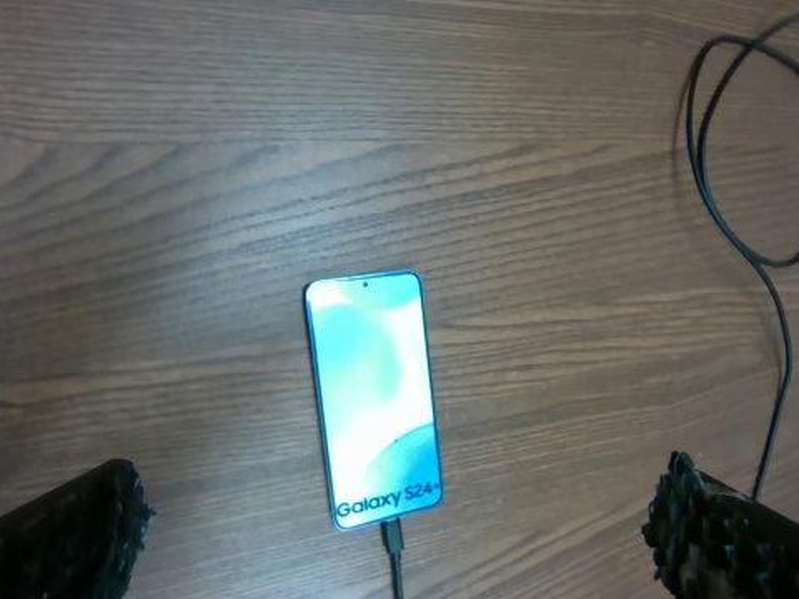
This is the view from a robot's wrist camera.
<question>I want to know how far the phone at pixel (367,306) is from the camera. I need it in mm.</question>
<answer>338 millimetres</answer>
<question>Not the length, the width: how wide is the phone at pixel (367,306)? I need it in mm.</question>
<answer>74 millimetres</answer>
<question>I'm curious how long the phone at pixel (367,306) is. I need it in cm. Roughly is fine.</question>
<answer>16 centimetres</answer>
